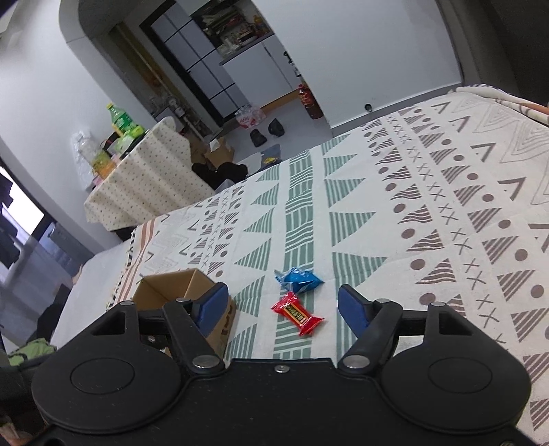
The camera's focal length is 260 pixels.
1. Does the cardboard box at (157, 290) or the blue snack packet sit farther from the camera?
the cardboard box
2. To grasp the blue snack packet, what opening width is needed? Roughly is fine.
0.03 meters
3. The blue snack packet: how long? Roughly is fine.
0.05 meters
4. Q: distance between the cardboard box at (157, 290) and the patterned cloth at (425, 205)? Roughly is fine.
0.45 meters
